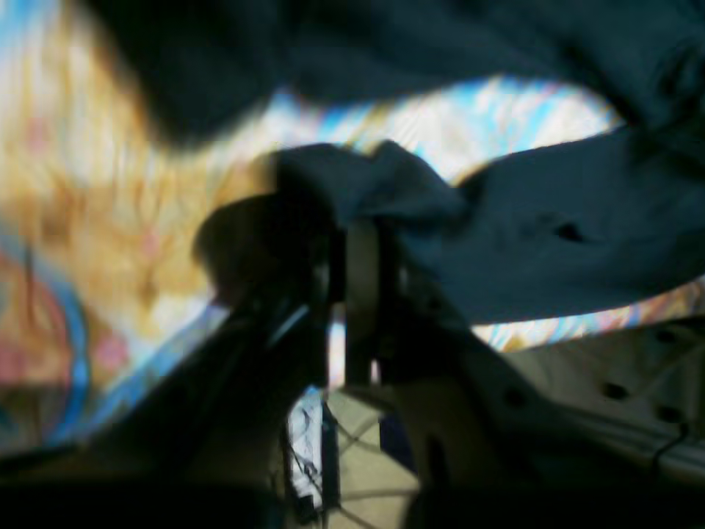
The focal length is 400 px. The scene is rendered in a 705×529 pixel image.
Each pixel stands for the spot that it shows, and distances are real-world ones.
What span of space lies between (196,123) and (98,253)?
0.186 feet

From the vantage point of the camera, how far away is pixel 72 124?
0.418ft

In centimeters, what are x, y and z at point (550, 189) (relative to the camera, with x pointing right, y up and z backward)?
(11.0, 4.2, -22.1)

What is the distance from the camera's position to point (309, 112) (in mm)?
168

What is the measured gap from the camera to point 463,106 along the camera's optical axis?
208 mm

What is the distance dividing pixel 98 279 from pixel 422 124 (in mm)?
153

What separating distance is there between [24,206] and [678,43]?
0.395 meters

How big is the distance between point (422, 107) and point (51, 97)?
0.490ft

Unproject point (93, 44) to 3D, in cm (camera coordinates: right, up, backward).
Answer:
(-8.5, 7.2, -13.1)

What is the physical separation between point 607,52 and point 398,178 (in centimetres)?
19.3

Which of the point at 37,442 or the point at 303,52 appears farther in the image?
the point at 303,52

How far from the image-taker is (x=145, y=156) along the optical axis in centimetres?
13.8

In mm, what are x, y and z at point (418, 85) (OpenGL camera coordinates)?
(32, 87, -195)

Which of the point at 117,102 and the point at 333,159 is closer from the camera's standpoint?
the point at 117,102

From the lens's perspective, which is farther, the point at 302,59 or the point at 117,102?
the point at 302,59

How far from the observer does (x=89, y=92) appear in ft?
0.426

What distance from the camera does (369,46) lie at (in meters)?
0.182

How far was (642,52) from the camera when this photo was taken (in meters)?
0.269

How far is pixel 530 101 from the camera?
0.755 ft

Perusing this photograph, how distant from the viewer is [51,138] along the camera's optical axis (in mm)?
125

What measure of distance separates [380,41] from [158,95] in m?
0.102
